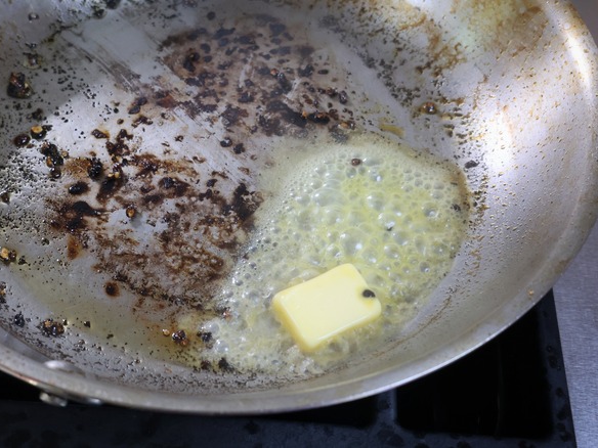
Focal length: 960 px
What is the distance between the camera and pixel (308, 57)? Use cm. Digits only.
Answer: 44.6
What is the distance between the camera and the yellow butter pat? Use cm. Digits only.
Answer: 35.9
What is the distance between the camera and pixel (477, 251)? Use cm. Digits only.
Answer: 38.5
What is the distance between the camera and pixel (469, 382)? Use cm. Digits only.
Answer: 37.3
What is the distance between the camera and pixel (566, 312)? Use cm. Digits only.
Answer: 40.8
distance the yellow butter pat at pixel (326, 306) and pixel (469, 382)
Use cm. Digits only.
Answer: 6.7
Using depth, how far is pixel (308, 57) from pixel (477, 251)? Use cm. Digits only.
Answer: 12.4
